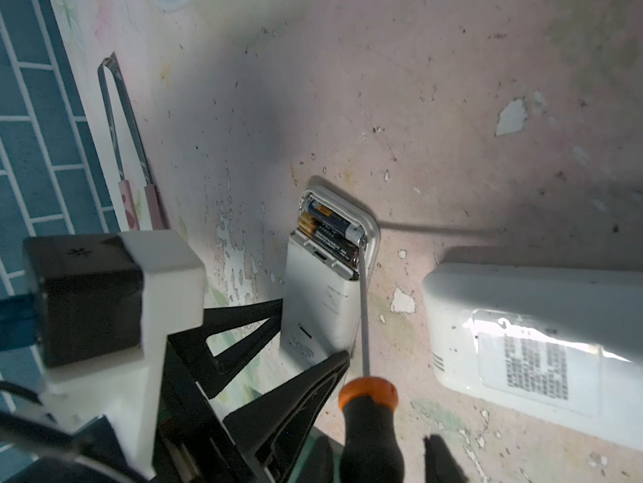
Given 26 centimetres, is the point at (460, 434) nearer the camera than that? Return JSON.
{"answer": true}

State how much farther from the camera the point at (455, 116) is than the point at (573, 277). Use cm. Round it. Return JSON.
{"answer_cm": 3}

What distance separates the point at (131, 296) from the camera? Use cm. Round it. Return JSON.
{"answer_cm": 12}

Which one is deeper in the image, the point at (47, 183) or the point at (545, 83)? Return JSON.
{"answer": "point at (47, 183)"}

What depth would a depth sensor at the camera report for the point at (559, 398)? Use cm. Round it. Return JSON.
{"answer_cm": 10}

